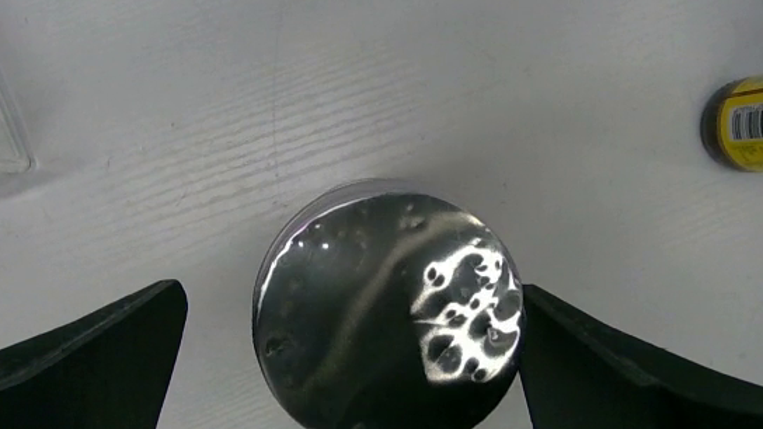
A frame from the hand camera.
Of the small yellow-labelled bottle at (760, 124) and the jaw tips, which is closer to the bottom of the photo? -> the jaw tips
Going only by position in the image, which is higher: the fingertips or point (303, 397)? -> the fingertips
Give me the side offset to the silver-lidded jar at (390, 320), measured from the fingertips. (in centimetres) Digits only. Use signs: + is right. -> 1.0
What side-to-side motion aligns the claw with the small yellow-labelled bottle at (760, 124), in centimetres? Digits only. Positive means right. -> 16.4
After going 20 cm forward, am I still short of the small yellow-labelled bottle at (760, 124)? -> no
